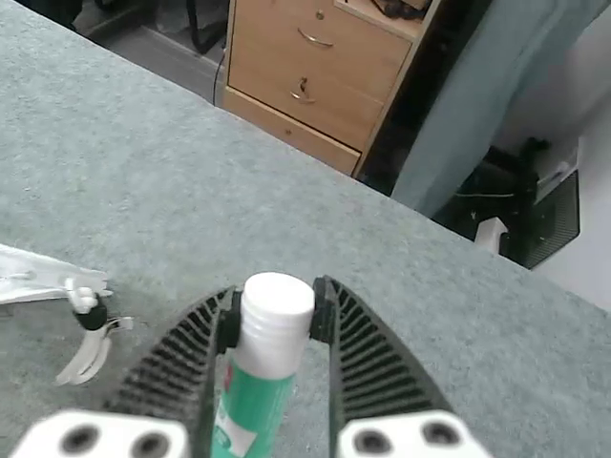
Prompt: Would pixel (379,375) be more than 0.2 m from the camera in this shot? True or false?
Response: false

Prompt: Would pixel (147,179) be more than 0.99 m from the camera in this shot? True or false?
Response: false

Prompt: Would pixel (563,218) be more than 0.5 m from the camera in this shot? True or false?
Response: true

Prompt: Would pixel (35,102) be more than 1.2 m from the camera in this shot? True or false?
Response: false

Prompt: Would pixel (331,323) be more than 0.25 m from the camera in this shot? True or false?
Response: false

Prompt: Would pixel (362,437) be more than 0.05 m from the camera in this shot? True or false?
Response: true

